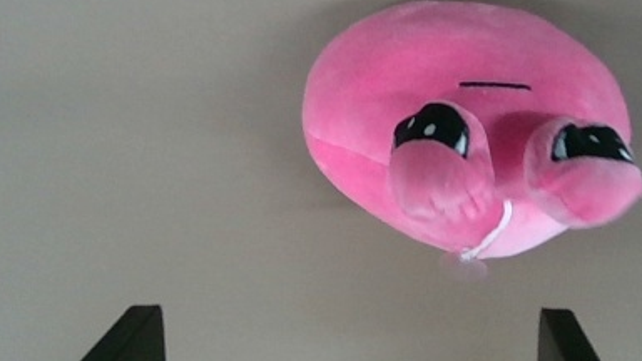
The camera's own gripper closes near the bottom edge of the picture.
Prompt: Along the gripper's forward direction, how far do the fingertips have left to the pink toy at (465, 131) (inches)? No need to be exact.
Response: 5 inches

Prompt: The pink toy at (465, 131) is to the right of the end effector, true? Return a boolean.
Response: true

